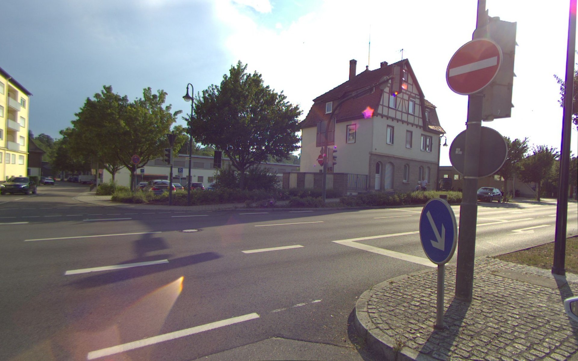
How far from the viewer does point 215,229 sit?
29.3 feet

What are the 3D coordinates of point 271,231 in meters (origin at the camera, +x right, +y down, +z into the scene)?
(-0.58, 1.40, 8.83)

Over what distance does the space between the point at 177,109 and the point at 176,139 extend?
2739 millimetres

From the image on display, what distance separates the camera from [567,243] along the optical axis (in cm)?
723

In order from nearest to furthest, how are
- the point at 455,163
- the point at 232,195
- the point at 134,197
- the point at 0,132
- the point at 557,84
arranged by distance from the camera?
the point at 455,163, the point at 557,84, the point at 134,197, the point at 232,195, the point at 0,132

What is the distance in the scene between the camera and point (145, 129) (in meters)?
19.7

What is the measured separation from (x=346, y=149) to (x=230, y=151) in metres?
9.98

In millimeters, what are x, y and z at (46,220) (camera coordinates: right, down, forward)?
(-8073, 1210, 9785)

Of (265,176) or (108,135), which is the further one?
(265,176)

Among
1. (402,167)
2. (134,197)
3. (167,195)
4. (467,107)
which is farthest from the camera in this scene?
(402,167)

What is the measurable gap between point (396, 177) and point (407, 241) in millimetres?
19990

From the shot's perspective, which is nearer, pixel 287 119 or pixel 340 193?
pixel 287 119

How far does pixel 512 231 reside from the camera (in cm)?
960

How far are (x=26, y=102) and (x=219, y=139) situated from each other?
4413 cm

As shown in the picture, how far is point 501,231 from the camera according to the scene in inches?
377

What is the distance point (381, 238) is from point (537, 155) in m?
44.0

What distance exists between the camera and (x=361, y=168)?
24635 mm

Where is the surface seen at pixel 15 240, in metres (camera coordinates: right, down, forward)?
(-6.23, 1.27, 6.71)

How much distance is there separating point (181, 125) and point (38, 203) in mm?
10247

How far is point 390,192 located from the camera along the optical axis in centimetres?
2084

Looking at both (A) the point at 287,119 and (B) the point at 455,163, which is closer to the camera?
(B) the point at 455,163

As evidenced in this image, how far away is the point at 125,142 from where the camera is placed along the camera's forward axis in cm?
1950

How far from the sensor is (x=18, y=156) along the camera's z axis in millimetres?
42518
